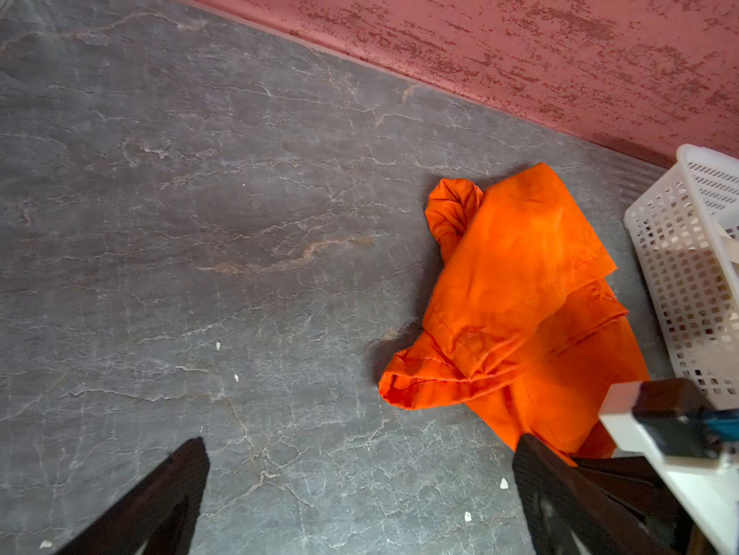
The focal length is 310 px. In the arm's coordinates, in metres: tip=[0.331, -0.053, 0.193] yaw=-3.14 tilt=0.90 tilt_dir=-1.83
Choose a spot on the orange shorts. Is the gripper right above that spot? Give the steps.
Orange shorts: pixel (519, 288)
Where the gripper would land: (288, 430)
Gap right in the image ≈ 0.201 m
Gap up in the image ≈ 0.114 m
Image right, in the arm's axes = (cos(yaw), sin(yaw)) = (cos(-3.14), sin(-3.14)) = (-1.000, -0.002)
Image up, in the arm's axes = (-sin(yaw), cos(yaw)) = (0.002, -1.000)
Move = gap right × image right + gap up × image up = 0.201 × (-1.000, -0.002) + 0.114 × (0.002, -1.000) = (-0.201, -0.114) m
Target = tip + move = (0.331, -0.053) + (-0.201, -0.114) = (0.130, -0.167) m
Length of the move = √((-0.201)² + (-0.114)²) = 0.231 m
Lined up (within 0.02 m)? 0.231 ≥ 0.02, so no
